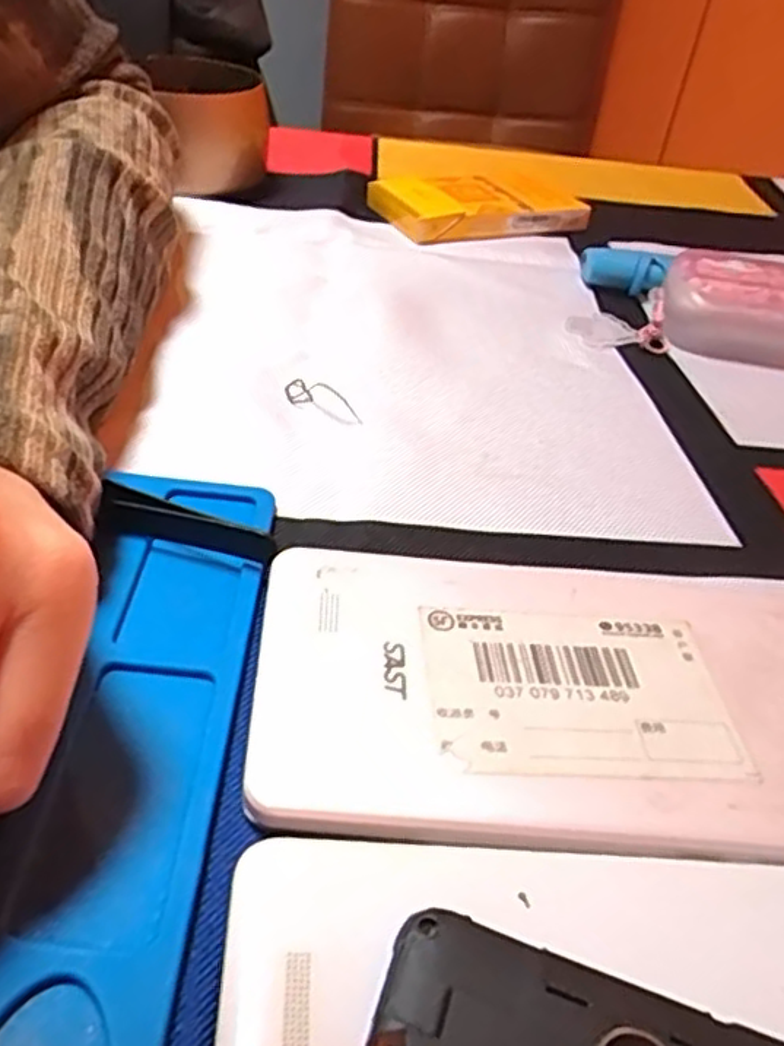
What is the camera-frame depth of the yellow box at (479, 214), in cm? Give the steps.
Edges: (375, 212), (586, 204)
Physical span parallel to the image plane ≈ 10.9 cm
Span in the image = √((586 - 375)² + (212 - 204)²) = 211 px
Focal length ≈ 840 px
Depth = focal length × physical span / span in the image = 840 × 10.9 / 211 = 43.4 cm
